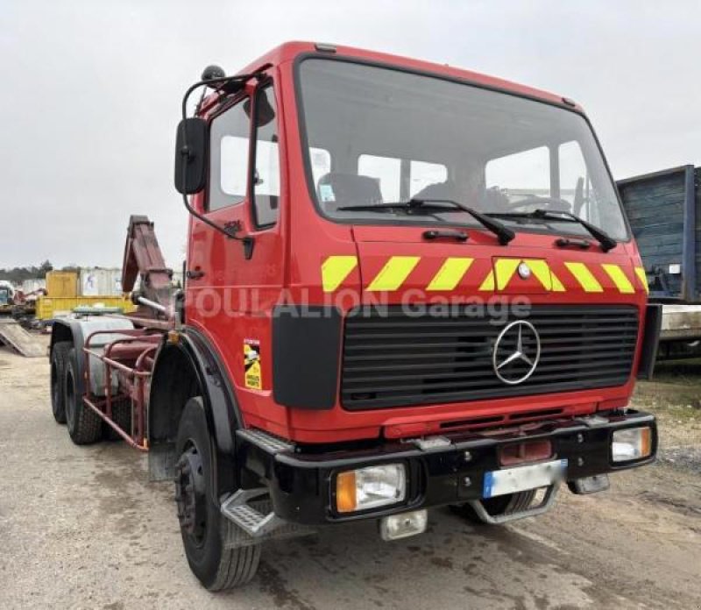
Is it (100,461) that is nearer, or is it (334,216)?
(334,216)

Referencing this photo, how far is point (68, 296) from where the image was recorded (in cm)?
2459

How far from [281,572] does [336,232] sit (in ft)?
6.41

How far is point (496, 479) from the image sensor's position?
8.75 feet

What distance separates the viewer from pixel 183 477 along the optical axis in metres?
3.24

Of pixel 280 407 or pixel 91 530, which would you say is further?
pixel 91 530

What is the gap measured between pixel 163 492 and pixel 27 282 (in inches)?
1394

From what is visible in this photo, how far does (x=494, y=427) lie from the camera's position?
9.39ft

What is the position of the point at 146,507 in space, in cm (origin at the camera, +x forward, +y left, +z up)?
(436, 142, -140)

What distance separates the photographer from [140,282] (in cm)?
627

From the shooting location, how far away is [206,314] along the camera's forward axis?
3.35 m

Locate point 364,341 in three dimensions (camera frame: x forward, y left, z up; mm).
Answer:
(2469, -57, -143)

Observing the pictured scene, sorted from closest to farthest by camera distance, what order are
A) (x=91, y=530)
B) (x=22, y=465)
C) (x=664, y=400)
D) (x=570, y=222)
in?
(x=570, y=222)
(x=91, y=530)
(x=22, y=465)
(x=664, y=400)

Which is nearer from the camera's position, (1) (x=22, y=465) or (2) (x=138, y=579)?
(2) (x=138, y=579)

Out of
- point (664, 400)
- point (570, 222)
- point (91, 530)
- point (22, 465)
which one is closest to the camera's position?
point (570, 222)

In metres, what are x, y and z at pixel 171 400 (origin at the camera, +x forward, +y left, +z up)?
(3.74, 1.07, -0.57)

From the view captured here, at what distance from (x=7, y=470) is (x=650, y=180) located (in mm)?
7993

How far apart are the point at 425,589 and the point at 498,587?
0.37 m

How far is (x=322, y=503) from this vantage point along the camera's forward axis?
2354 mm

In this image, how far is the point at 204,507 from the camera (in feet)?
10.1

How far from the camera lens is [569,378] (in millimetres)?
3021

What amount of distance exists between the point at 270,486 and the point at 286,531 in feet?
1.12

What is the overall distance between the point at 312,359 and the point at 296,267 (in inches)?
14.7
